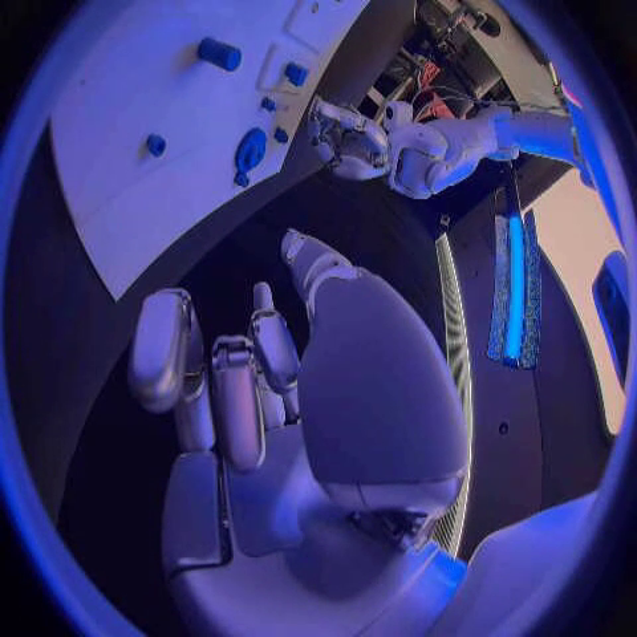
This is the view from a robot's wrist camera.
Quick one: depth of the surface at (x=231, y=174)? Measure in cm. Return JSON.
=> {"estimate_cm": 23.3}
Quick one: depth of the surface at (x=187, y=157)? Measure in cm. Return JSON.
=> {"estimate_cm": 13.6}
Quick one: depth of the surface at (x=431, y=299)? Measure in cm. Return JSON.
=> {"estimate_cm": 141.4}
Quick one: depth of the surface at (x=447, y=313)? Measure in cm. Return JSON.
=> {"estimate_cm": 145.0}
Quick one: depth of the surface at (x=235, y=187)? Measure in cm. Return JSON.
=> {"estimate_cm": 27.0}
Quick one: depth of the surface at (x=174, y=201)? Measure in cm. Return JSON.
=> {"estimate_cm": 16.0}
